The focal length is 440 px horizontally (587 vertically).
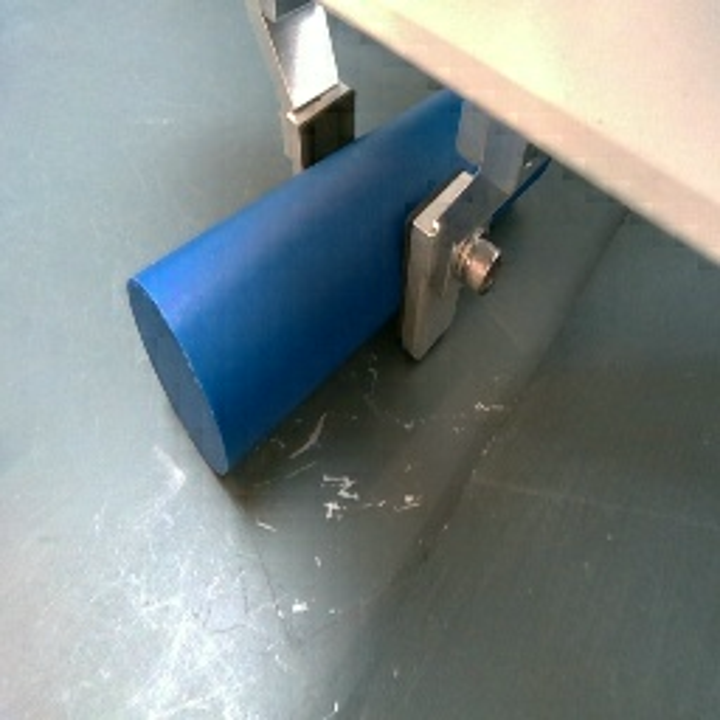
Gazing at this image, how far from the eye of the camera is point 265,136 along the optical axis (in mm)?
194

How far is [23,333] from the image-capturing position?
13.2 cm

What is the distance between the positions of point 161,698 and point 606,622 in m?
0.085

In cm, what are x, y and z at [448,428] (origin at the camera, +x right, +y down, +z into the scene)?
(2.8, 1.5, 12.7)

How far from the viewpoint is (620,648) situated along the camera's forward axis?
0.213ft

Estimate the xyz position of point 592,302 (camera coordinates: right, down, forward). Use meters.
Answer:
(0.077, -0.014, 0.139)

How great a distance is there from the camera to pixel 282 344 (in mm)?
97

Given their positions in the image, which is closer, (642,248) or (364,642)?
(364,642)

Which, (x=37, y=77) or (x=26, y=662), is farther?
(x=37, y=77)

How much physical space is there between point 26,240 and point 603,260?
0.204 meters

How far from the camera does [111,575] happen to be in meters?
0.101

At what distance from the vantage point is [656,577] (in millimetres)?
69

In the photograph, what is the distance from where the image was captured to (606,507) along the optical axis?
0.272 ft

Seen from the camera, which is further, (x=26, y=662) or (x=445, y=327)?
(x=445, y=327)

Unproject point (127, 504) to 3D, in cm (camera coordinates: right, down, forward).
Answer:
(-5.6, 2.7, 10.9)

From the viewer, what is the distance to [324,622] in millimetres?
100

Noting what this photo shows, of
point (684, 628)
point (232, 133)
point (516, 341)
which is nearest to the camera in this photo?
point (684, 628)

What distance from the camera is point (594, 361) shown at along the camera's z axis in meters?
0.117

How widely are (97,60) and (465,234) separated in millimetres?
205

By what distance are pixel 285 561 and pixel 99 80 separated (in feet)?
0.651

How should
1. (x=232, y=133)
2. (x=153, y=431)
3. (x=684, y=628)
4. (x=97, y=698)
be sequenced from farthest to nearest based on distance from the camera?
1. (x=232, y=133)
2. (x=153, y=431)
3. (x=97, y=698)
4. (x=684, y=628)

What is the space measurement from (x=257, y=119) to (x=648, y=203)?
17.7 centimetres
